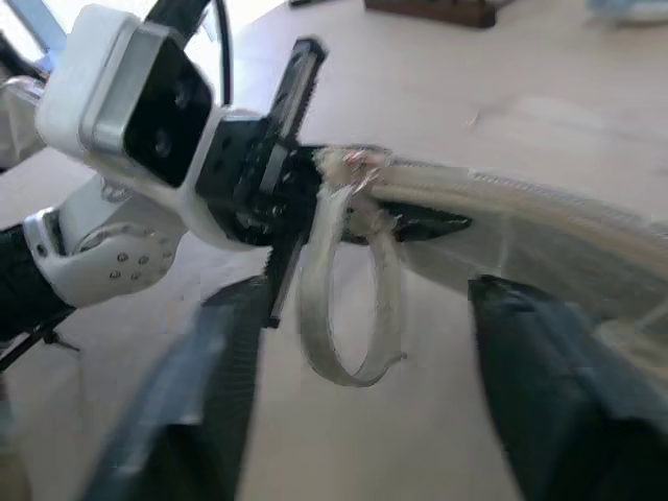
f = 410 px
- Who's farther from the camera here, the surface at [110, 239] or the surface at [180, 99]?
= surface at [110, 239]
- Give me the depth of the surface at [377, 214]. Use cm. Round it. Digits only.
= 12
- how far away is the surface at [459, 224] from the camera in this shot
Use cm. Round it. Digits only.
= 12
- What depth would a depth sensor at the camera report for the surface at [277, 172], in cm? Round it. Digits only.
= 16
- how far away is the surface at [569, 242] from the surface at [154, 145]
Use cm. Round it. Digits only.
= 13
